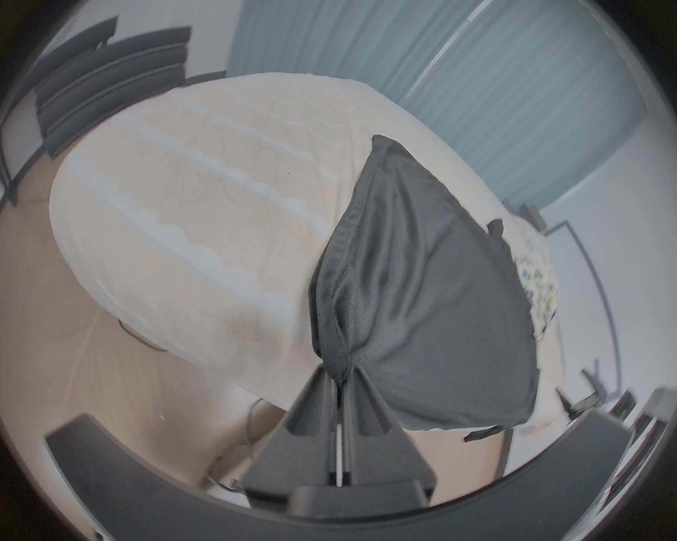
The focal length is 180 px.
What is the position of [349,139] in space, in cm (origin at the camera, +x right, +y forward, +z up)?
(1.9, 25.3, 20.8)

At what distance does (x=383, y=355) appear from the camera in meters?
0.127

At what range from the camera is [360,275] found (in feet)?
0.465

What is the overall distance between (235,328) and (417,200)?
26.6 centimetres

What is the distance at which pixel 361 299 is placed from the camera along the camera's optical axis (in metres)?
0.133

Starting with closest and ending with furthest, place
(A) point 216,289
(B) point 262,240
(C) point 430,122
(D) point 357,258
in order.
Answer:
(A) point 216,289
(B) point 262,240
(D) point 357,258
(C) point 430,122

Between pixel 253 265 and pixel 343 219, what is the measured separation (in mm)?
89

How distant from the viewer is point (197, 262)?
0.097m

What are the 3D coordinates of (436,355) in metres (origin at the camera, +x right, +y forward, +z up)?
(0.093, 0.150, -0.080)

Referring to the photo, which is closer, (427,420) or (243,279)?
(243,279)

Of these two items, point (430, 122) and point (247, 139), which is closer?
point (247, 139)

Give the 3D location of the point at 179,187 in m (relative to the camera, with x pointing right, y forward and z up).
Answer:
(-0.121, 0.106, 0.064)

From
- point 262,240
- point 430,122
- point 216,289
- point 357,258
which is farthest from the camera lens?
point 430,122

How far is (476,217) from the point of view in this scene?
42.1 centimetres

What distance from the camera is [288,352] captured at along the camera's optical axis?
107 mm

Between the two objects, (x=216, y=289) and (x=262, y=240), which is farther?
(x=262, y=240)

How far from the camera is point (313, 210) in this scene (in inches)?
6.12

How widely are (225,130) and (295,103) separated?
7.34 inches

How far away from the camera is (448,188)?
1.297ft

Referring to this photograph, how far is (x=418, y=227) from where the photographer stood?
0.673 feet

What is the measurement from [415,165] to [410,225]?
0.180 meters

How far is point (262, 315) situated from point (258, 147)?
172 mm
